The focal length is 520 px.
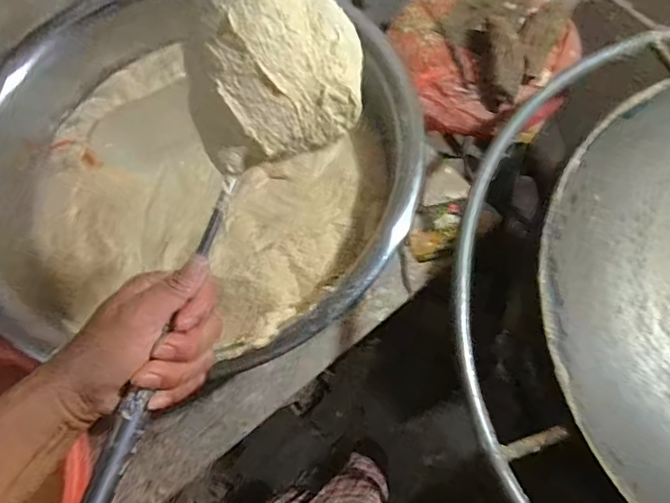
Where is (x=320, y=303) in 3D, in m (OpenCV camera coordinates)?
(-0.015, 0.061, 0.602)

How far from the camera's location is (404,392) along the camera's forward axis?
1.359 m

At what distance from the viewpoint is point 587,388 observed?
505 mm

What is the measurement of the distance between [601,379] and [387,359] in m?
0.887

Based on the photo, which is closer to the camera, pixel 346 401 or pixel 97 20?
pixel 97 20

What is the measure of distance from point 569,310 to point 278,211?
414 millimetres

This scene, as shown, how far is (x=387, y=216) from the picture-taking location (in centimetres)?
63.8

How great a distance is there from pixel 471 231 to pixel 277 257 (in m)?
0.268

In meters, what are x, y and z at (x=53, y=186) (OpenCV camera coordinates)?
(-0.403, -0.094, 0.799)

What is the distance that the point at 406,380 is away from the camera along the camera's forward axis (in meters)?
1.361

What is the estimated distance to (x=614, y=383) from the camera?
501mm

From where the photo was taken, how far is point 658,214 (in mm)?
554

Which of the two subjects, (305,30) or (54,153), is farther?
(54,153)

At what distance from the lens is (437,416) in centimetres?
132.6

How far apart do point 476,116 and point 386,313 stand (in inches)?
13.43

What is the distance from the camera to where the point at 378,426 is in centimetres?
136.7

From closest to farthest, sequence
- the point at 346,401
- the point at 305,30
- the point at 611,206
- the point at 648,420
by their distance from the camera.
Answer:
the point at 305,30 < the point at 648,420 < the point at 611,206 < the point at 346,401

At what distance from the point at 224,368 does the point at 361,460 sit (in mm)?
287

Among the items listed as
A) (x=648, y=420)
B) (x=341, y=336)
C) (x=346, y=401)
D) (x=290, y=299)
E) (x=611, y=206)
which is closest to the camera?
(x=648, y=420)

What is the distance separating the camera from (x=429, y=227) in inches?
31.72

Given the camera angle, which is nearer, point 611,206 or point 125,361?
point 125,361

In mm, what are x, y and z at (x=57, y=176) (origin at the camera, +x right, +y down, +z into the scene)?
(-401, -109, 804)

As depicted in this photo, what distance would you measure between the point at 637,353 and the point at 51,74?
0.873 meters
